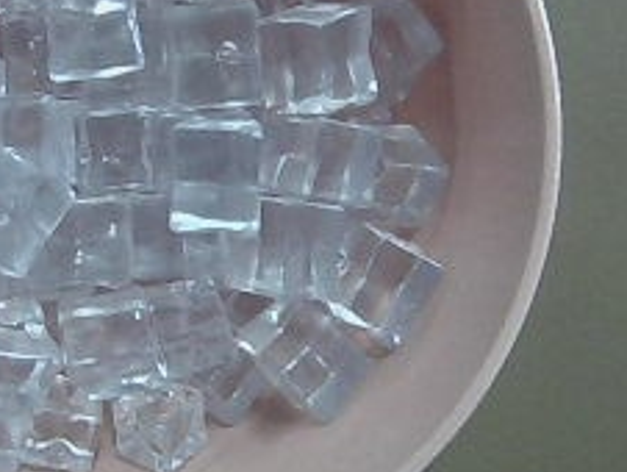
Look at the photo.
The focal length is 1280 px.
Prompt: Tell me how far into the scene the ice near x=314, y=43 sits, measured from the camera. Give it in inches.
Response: 12.0in

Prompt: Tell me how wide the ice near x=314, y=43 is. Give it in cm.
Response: 2.6cm

